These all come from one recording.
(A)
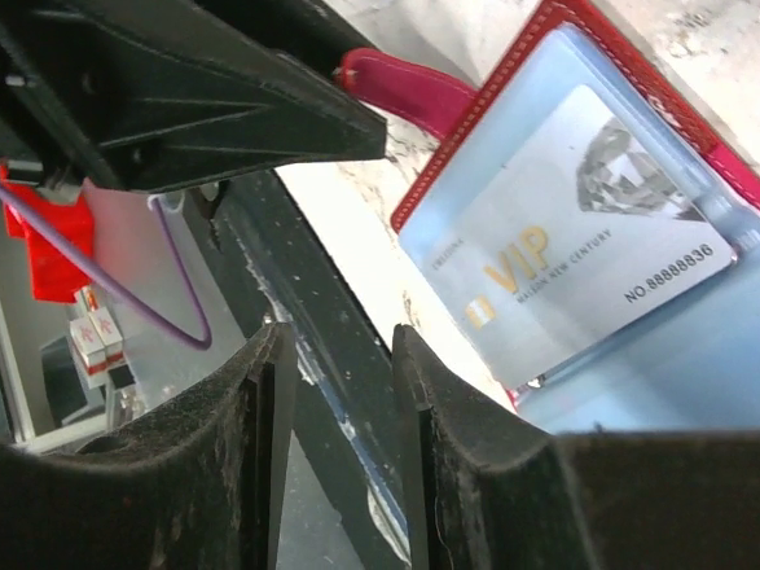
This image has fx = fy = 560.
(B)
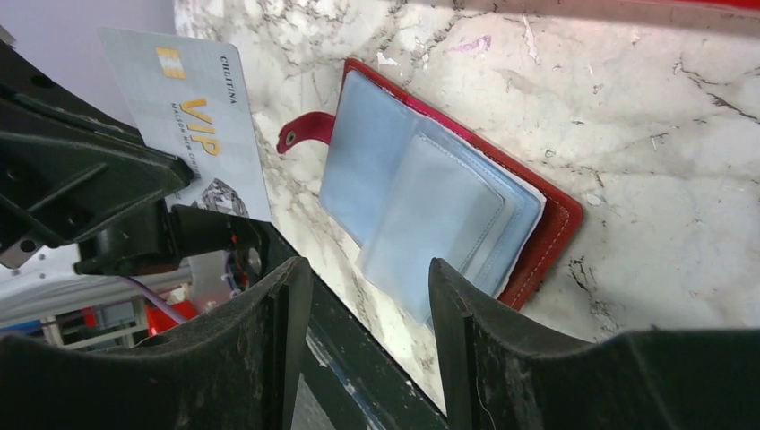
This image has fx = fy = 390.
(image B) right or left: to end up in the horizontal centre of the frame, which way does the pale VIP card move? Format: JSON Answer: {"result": "right"}
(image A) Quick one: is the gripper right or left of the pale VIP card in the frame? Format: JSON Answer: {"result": "left"}
